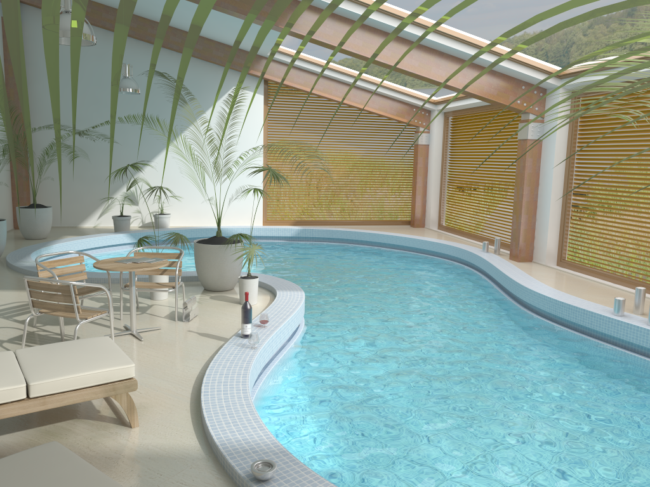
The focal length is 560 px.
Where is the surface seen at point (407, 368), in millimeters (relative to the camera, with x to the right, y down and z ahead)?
(819, 1234, 5568)

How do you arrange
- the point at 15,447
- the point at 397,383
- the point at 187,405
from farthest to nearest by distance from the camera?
1. the point at 397,383
2. the point at 187,405
3. the point at 15,447

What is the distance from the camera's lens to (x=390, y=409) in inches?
182

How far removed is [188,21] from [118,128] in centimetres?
308

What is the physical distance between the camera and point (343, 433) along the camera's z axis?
13.8 ft

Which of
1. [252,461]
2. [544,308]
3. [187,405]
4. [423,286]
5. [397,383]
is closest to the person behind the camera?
[252,461]

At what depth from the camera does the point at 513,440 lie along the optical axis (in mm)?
4174

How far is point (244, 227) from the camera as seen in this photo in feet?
44.3

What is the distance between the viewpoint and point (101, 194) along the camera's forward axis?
1341cm

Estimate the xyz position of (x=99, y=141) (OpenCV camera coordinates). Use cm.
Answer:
(-530, -239, 1322)

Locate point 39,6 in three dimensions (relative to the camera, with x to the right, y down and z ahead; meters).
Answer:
(-6.22, -5.17, 12.24)

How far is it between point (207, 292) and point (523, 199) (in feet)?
19.3

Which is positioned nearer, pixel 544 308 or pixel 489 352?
pixel 489 352

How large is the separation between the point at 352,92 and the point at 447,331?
8.78m

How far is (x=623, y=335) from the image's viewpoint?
6.23 metres

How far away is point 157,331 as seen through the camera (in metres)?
5.68

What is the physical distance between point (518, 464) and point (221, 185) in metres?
11.3

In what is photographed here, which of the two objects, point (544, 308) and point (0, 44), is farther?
point (0, 44)

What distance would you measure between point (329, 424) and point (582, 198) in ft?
49.5

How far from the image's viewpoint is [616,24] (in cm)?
1584

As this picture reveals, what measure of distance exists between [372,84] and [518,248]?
232 inches

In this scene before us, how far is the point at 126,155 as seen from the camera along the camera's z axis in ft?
44.0
